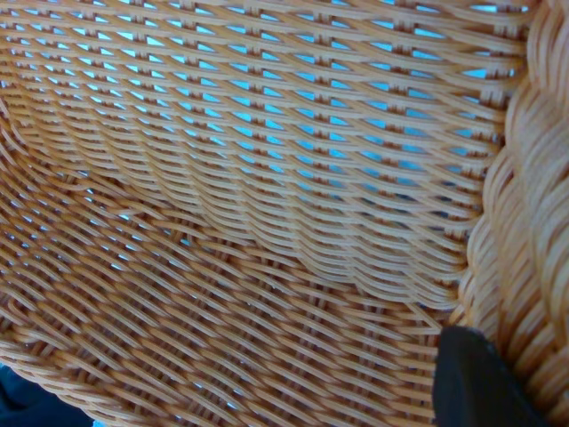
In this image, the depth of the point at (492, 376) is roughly 3.9 inches.
